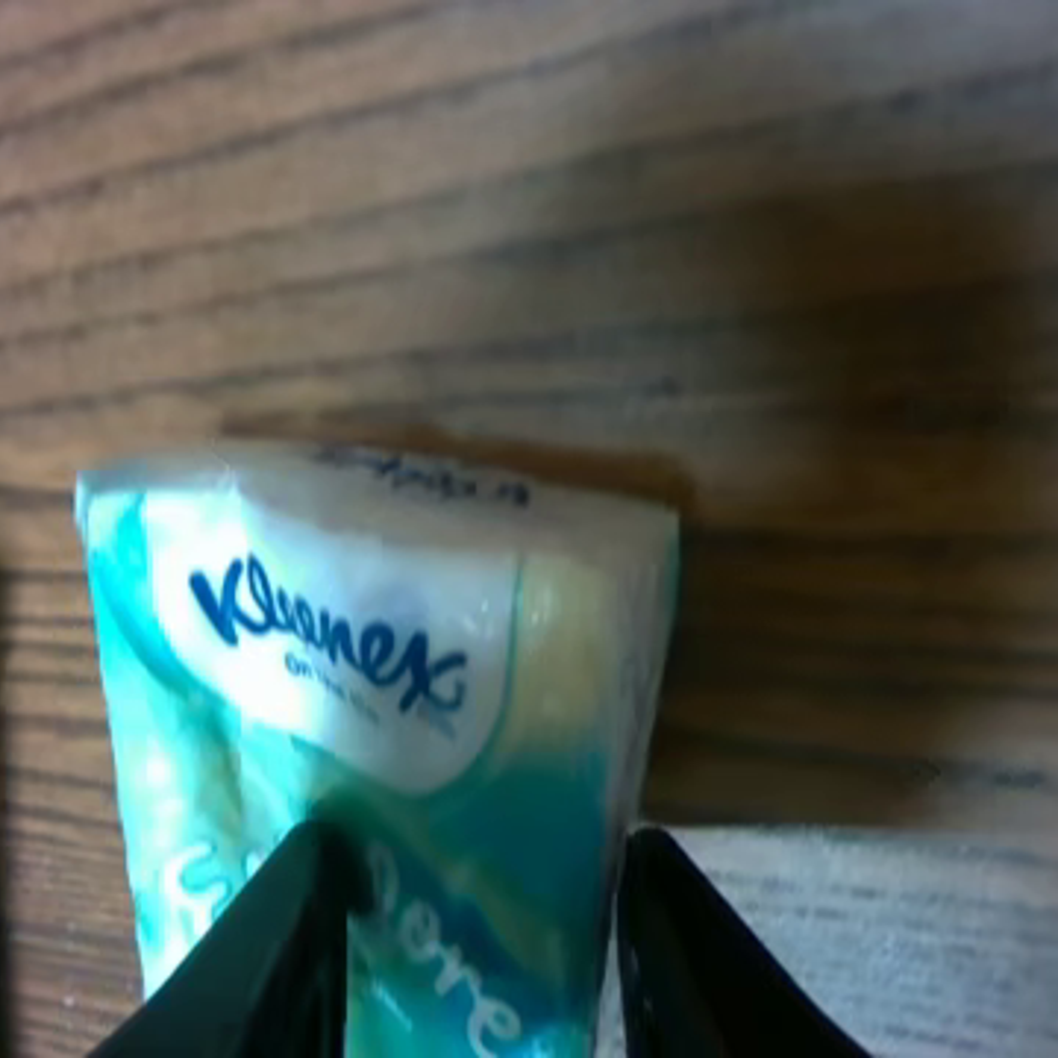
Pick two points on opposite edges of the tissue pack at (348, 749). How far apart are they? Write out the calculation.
Actual size ≈ 5.1 cm
Opposite edges: (110, 718), (635, 788)
Apparent size = √((635 - 110)² + (788 - 718)²) = 530 px
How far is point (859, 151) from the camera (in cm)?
8.0
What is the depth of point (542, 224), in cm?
9.0
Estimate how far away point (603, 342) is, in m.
0.091
